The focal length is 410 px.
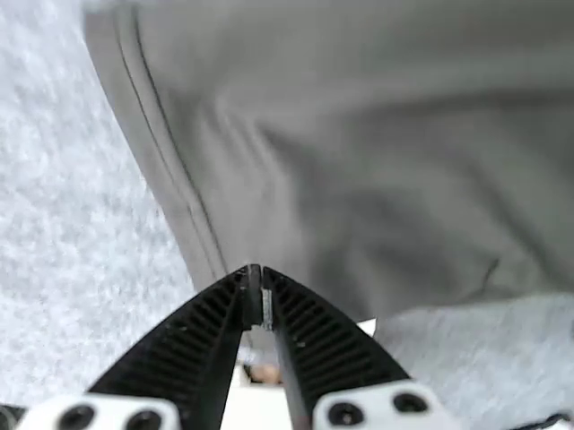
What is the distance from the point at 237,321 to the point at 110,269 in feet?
0.400

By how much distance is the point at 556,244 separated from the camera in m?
0.201

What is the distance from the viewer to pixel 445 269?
0.682ft

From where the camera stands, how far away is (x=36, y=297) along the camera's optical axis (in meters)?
0.222

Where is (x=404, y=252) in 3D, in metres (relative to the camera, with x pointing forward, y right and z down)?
(0.204, 0.065, 0.021)

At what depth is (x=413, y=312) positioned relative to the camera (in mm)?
226

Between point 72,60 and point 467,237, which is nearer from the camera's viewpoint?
point 72,60

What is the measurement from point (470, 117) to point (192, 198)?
125mm

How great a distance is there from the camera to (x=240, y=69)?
0.159 meters

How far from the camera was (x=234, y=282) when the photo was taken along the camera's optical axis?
12.2 cm

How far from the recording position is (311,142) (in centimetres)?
17.5

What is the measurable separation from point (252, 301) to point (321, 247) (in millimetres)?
84

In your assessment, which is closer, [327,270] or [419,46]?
[419,46]

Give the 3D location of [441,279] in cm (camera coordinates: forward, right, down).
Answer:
(21.0, 8.5, 3.5)

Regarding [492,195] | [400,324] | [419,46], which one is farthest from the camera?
[400,324]

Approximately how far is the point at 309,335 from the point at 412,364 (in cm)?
18.2

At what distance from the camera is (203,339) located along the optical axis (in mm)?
96

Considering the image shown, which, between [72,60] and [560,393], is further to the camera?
[560,393]

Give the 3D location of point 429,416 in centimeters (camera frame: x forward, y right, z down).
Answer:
(7.1, 2.7, 3.6)

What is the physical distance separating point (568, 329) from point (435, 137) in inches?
6.03

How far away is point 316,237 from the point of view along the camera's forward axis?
0.647 feet

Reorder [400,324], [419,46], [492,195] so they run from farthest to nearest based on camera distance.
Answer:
[400,324], [492,195], [419,46]

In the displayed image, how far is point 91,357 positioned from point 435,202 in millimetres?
216
